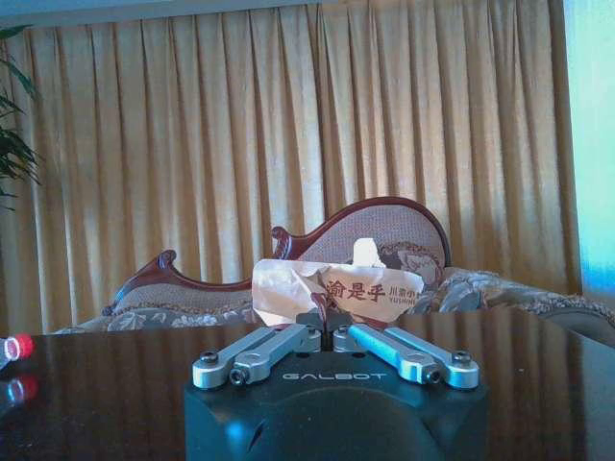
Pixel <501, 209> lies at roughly 2.3 meters from the camera.
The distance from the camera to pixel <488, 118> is 2.3 meters.
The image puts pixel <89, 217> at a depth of 2.4 meters.
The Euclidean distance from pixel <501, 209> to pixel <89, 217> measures 2.6 meters.
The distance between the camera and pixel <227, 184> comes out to 2.4 meters.
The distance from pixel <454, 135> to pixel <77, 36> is 2.5 meters.
